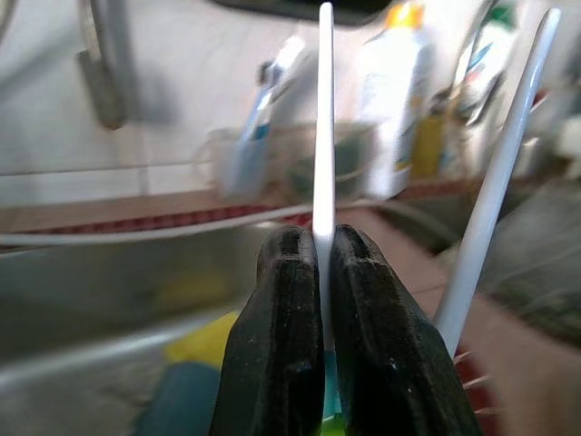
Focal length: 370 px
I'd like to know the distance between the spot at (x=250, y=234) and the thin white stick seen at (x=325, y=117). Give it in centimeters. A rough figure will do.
32 cm
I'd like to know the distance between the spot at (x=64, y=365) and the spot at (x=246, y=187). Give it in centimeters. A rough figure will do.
27 cm
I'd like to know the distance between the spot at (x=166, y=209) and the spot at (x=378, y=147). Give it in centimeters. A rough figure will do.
27 cm
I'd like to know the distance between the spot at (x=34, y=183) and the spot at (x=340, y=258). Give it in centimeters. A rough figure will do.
43 cm
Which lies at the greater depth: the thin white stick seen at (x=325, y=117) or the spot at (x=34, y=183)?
The spot at (x=34, y=183)
